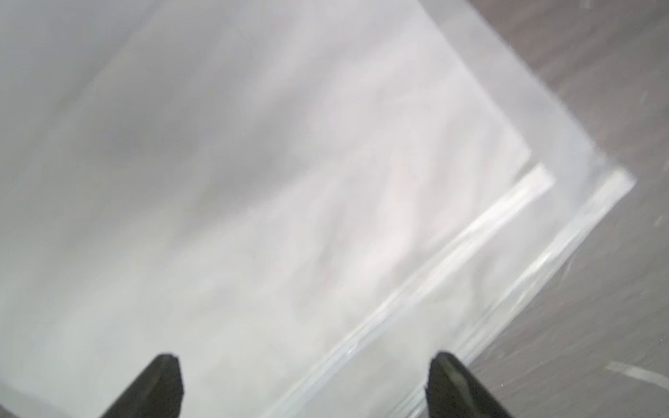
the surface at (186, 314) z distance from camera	164 millimeters
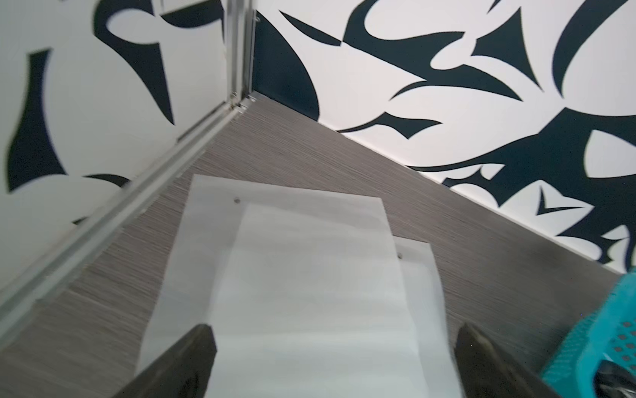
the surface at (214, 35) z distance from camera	391 millimeters
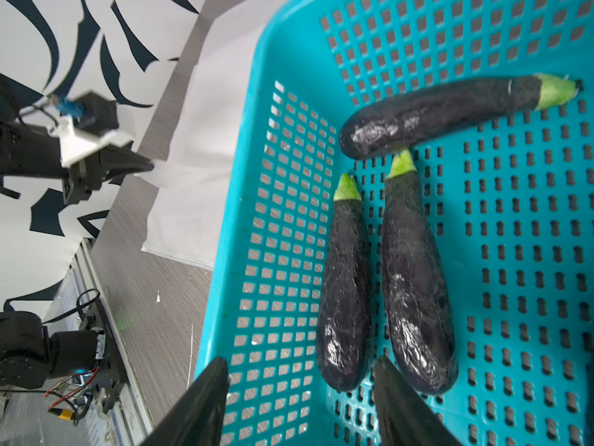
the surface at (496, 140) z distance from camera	181 millimeters
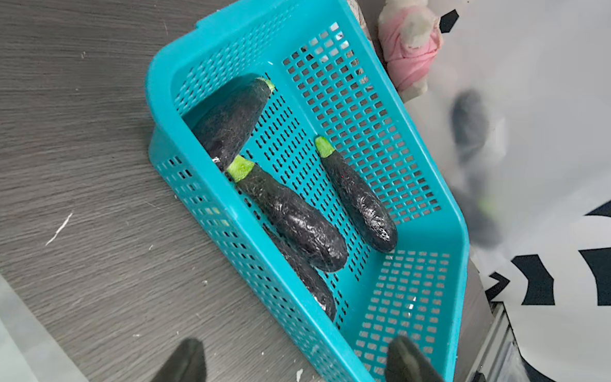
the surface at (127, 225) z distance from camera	252 millimeters
